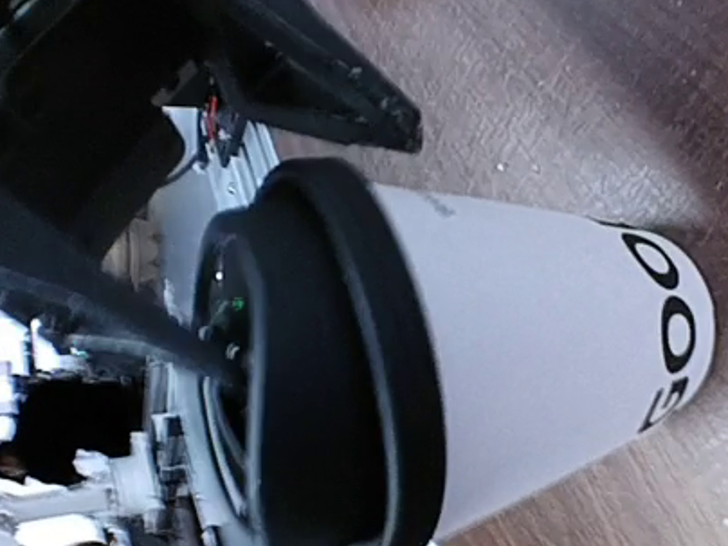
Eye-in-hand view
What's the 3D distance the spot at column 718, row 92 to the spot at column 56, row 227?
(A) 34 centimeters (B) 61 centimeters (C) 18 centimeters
(C) 18 centimeters
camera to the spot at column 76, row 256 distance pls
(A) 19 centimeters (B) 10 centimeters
(B) 10 centimeters
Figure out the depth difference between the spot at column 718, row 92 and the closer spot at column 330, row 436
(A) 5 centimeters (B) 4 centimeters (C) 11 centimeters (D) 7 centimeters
(A) 5 centimeters
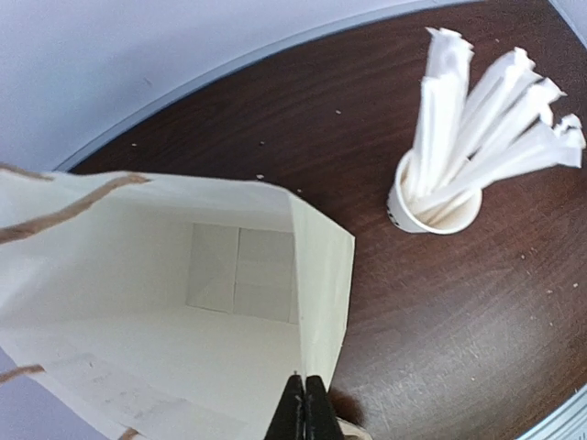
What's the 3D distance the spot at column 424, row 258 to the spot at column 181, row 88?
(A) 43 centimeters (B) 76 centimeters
(A) 43 centimeters
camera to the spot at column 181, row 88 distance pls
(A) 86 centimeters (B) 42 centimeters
(B) 42 centimeters
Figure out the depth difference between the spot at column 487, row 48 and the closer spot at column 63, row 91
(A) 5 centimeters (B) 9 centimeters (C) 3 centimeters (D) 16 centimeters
(B) 9 centimeters
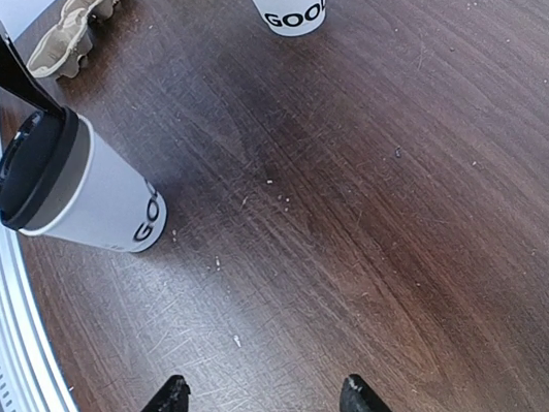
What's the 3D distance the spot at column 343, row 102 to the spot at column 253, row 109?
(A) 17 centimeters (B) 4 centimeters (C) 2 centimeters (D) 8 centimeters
(D) 8 centimeters
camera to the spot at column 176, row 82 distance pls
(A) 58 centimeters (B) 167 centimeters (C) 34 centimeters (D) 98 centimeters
(C) 34 centimeters
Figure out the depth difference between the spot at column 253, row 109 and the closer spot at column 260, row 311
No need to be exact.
6 centimeters
